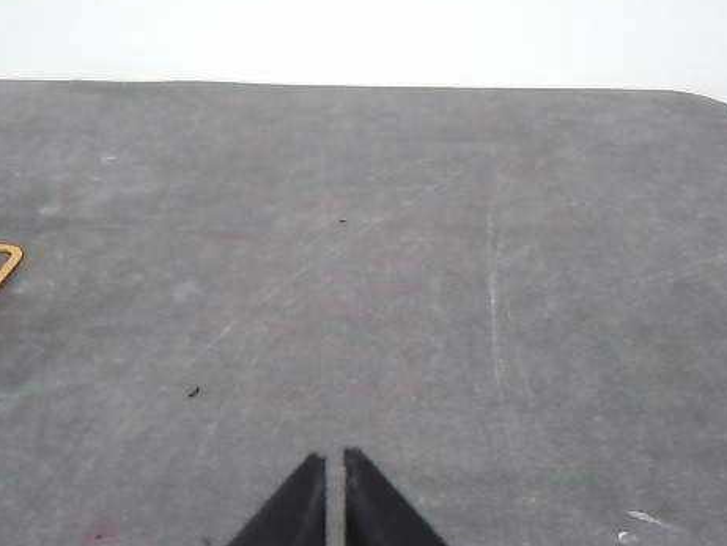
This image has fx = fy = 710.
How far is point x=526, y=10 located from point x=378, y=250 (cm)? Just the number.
35.3
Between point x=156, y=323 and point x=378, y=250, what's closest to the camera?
point x=156, y=323
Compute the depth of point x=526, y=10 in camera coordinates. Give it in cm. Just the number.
66.1
